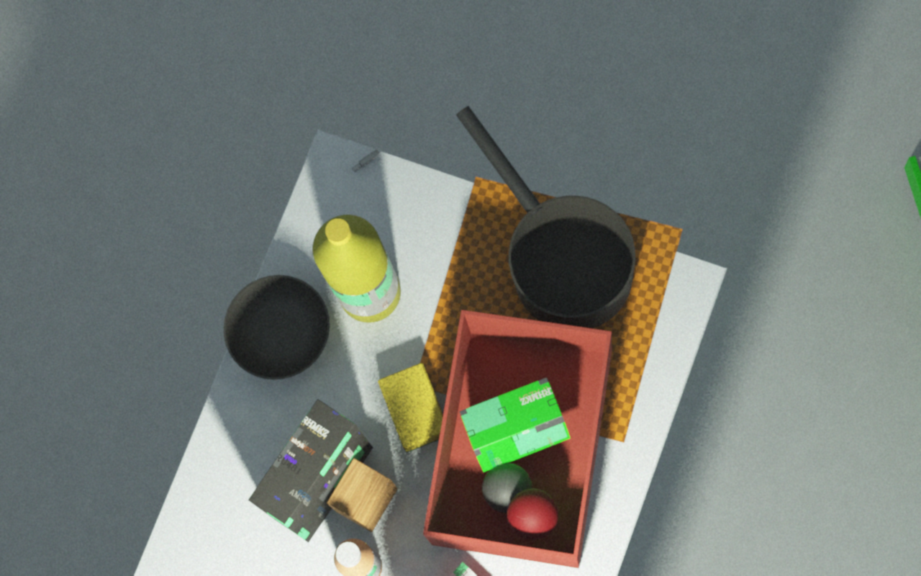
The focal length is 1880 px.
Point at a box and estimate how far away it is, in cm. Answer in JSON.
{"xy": [310, 470], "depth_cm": 238.7}
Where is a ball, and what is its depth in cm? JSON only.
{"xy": [532, 514], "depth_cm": 242.5}
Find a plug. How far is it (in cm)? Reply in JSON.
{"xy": [366, 160], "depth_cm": 266.9}
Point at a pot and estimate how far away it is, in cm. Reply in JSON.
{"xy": [563, 248], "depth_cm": 261.9}
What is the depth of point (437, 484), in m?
2.454
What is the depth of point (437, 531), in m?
2.536
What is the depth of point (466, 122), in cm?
255.3
